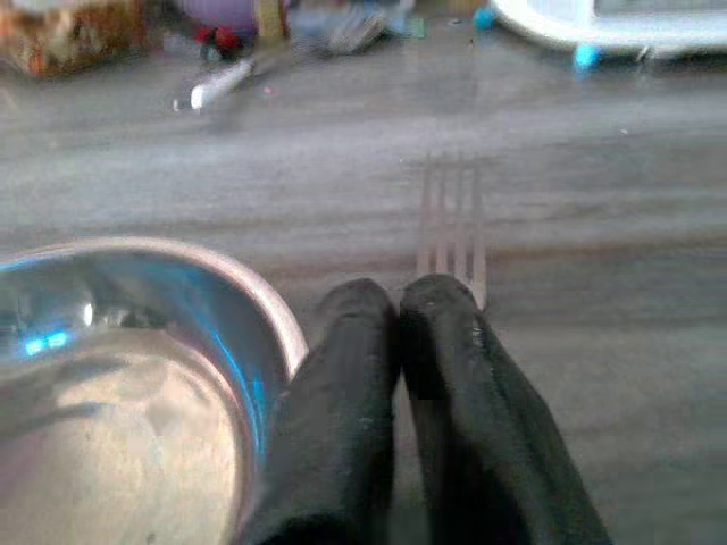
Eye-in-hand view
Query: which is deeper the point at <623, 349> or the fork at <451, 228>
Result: the fork at <451, 228>
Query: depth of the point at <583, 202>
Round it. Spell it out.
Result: eighteen centimetres
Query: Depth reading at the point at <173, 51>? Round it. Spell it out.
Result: forty centimetres
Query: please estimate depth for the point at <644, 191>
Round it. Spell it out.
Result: nineteen centimetres
